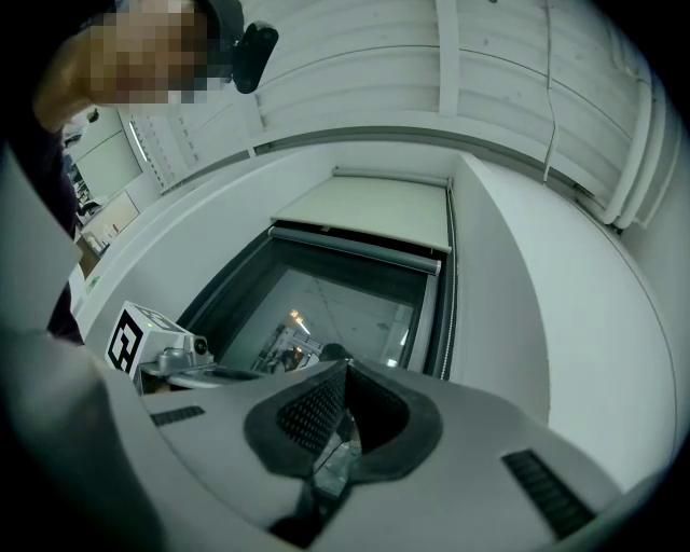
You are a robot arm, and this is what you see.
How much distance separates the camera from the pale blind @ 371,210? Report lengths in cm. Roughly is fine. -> 64
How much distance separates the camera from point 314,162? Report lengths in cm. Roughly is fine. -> 84
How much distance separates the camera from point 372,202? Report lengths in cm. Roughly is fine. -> 70
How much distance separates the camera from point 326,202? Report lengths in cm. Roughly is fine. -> 73
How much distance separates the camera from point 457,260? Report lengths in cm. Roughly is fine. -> 44
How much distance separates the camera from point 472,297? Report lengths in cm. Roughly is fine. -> 28
